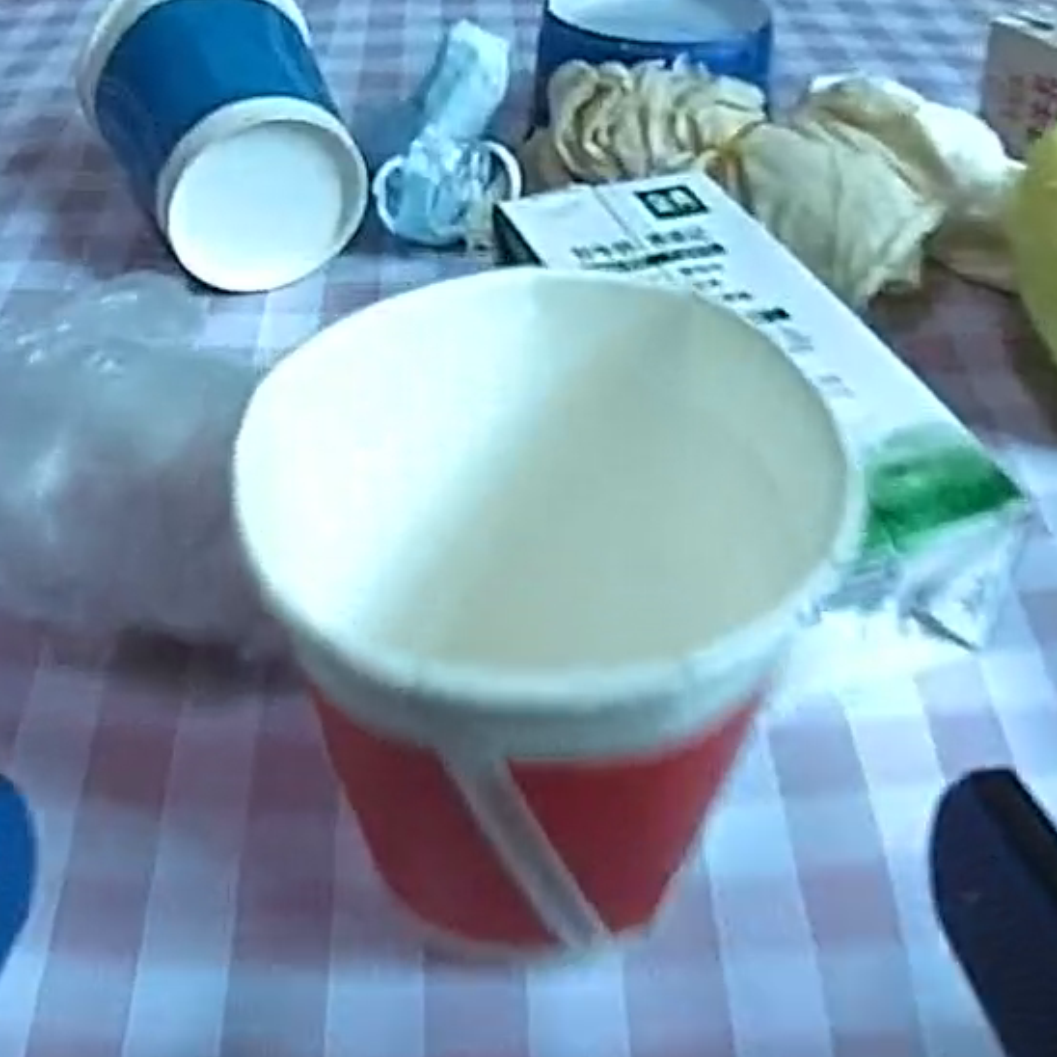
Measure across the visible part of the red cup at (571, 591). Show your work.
Real size ≈ 6.3 cm
Opposite edges: (312, 697), (857, 475)
Size in the image = √((857 − 312)² + (697 − 475)²) = 588 px
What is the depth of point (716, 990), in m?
0.157
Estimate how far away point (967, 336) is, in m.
0.282
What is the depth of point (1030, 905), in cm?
8.6
